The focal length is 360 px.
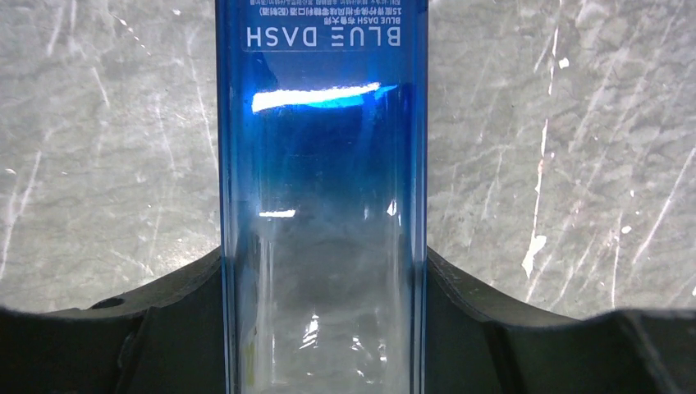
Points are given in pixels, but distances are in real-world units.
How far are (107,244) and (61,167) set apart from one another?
0.048m

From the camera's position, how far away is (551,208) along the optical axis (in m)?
0.256

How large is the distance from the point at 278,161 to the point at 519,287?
0.237 meters

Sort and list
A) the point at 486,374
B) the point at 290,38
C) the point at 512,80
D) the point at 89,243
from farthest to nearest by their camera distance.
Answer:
1. the point at 512,80
2. the point at 89,243
3. the point at 290,38
4. the point at 486,374

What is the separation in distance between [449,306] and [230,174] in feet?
0.218

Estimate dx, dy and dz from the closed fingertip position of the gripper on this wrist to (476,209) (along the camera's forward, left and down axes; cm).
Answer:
(9.4, -9.5, -1.0)

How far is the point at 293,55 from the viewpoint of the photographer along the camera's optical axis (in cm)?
9.5

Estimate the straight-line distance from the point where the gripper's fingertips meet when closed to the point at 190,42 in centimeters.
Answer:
13.2

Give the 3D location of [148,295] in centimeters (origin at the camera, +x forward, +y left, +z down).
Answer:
(8.0, 4.5, 2.2)

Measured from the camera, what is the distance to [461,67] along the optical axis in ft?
0.721

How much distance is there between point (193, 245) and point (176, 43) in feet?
0.369

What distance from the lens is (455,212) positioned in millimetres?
241

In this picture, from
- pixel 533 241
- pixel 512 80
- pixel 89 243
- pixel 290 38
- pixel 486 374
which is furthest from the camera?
pixel 533 241

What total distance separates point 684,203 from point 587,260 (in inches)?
3.76

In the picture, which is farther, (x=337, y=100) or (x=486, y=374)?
(x=337, y=100)

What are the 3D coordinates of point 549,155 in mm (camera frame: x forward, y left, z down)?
(246, -142, -31)

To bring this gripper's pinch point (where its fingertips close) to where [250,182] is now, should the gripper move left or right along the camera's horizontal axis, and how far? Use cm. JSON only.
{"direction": "left", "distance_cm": 2.1}

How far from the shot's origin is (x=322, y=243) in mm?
102

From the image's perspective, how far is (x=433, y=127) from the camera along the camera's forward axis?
8.83 inches

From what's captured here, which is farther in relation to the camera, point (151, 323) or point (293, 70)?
point (293, 70)

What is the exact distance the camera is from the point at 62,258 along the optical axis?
197mm

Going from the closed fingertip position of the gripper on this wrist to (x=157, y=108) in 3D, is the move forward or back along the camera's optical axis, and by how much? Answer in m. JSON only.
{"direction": "forward", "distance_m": 0.041}

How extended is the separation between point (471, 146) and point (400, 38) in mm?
153

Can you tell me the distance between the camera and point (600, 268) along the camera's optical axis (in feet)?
0.912

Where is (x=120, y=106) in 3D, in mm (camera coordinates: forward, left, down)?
(186, 120, -49)

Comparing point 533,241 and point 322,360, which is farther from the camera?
point 533,241

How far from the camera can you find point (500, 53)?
0.223 m
